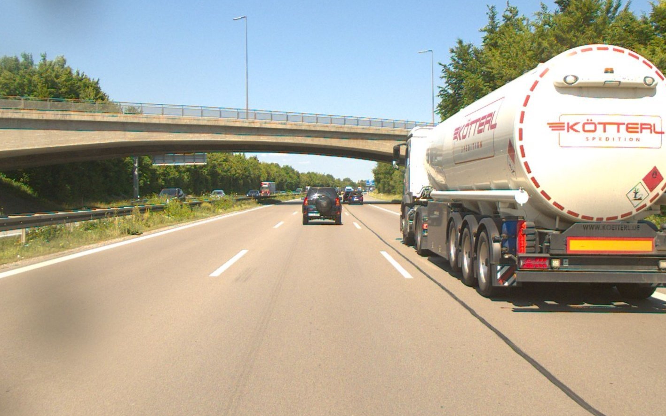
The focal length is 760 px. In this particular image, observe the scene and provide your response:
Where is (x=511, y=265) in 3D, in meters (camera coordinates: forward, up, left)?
(9.81, -0.71, -2.30)

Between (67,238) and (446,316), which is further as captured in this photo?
(67,238)

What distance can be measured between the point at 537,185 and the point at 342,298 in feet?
10.5

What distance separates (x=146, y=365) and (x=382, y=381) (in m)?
2.09

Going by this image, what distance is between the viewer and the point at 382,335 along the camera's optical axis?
8.17m

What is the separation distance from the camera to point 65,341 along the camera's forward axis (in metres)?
7.73

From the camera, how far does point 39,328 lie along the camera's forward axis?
8.42m

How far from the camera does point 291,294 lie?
11.3 meters

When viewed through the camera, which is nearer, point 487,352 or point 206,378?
point 206,378

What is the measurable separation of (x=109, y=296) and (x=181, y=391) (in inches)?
216

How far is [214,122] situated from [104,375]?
6831cm

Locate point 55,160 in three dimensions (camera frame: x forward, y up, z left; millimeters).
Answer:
(74351, 4374, 27092)

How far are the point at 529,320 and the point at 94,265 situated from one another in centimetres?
953

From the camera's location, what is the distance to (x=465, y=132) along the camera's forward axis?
1333cm

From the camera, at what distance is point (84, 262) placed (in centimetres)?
1614

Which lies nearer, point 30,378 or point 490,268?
point 30,378

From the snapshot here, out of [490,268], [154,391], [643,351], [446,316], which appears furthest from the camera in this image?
[490,268]

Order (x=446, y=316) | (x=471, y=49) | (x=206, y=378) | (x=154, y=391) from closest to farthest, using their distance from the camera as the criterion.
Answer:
(x=154, y=391), (x=206, y=378), (x=446, y=316), (x=471, y=49)

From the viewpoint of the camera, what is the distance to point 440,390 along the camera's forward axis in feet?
19.7

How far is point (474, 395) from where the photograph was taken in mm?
5840

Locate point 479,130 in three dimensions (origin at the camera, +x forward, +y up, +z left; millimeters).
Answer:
(12286, 1204, -2375)

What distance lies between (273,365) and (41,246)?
14274 mm

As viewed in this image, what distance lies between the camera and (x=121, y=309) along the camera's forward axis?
9.80m
